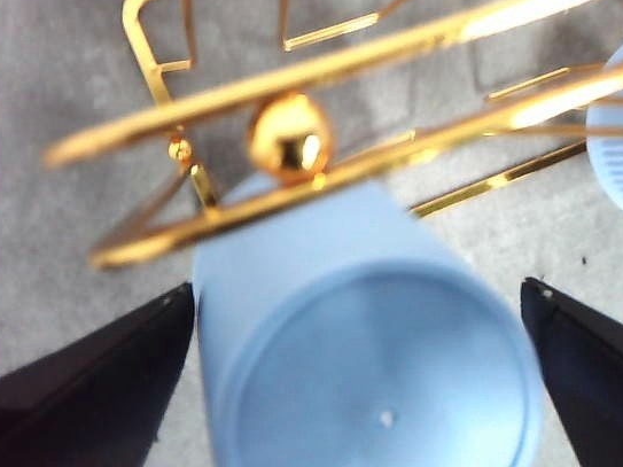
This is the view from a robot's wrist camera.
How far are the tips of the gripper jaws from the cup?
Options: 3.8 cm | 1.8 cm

3.8 cm

